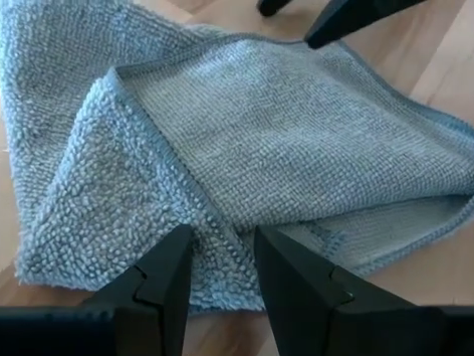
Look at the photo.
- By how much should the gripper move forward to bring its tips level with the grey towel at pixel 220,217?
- 5 mm
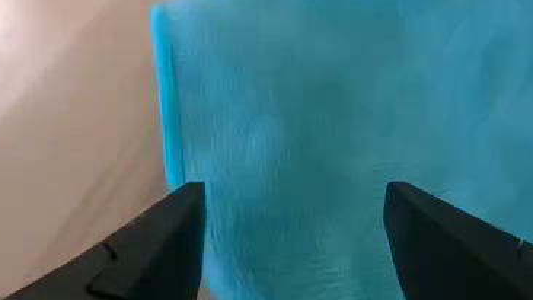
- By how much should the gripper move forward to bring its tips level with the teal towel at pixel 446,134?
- 46 mm
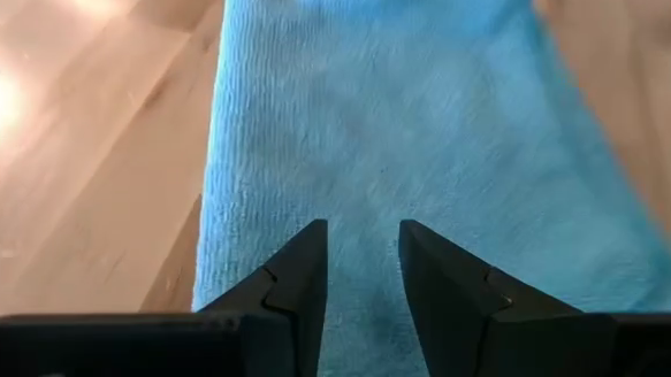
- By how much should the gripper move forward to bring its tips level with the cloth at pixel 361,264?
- 15 mm
